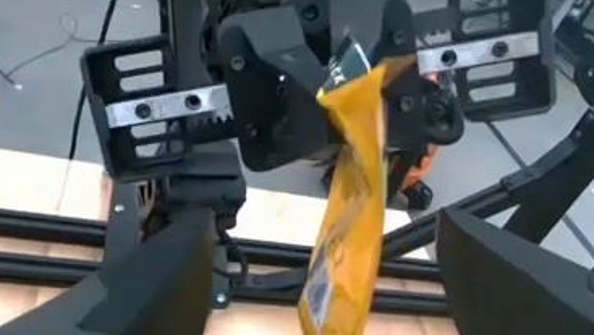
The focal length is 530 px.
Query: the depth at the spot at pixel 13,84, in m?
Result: 2.04 m
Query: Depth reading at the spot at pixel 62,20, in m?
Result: 2.59 m
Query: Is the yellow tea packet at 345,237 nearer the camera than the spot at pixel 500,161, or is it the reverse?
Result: the yellow tea packet at 345,237
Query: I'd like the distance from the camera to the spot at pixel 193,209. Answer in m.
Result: 0.45 m
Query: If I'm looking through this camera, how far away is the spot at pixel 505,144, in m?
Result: 3.15 m
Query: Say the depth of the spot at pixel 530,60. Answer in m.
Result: 0.21 m
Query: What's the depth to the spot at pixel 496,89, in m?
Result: 0.22 m
